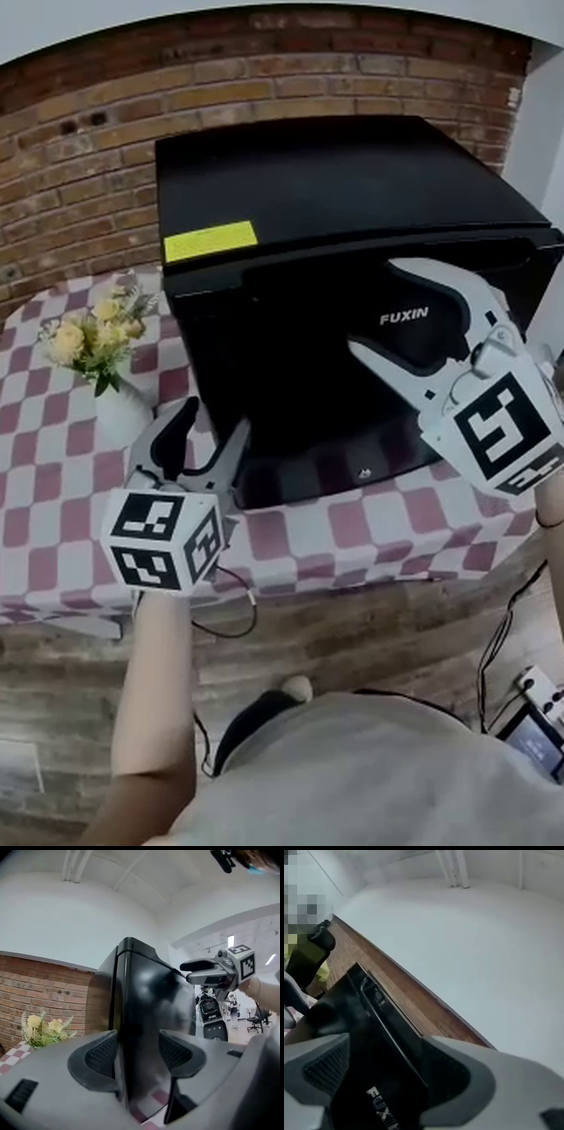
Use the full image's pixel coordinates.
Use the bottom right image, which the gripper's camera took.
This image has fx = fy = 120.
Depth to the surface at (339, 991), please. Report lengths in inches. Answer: 5.3 inches from the camera.
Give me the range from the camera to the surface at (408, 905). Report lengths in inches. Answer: The depth is 60.6 inches.
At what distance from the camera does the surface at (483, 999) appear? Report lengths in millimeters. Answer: Roughly 765 millimeters.
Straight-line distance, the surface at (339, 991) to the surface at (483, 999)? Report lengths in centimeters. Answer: Approximately 78.6 centimeters.
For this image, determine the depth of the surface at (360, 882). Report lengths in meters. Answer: Roughly 3.193 meters from the viewpoint.
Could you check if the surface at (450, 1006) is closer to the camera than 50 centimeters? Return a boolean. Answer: False
